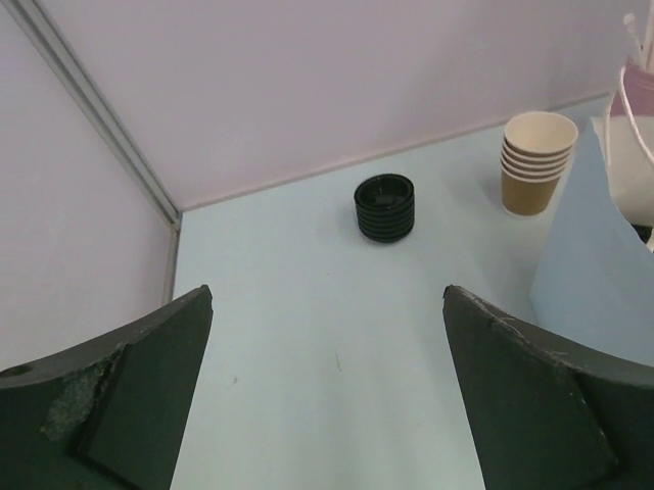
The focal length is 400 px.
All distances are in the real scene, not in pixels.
Question: Please give distance of the point at 202,33 from the point at 111,356.
Answer: It's about 62.0 centimeters.

Question: Please give distance of the point at 18,323 from the point at 119,21.
Answer: It's about 42.3 centimeters.

Question: Please give distance of the point at 211,356 from the point at 37,244.
Answer: It's about 25.3 centimeters.

Question: Depth reading at the point at 211,356?
Answer: The camera is 55.9 centimeters from the point at 211,356.

Question: How far into the scene is the point at 119,21, counting from the camera?
Answer: Its depth is about 55.3 centimeters.

Question: Depth of the point at 37,244 minus depth of the point at 111,356?
Answer: The gap is 36.2 centimeters.

Question: I want to know how far the point at 18,323 is from the camera.
Answer: The depth is 39.5 centimeters.

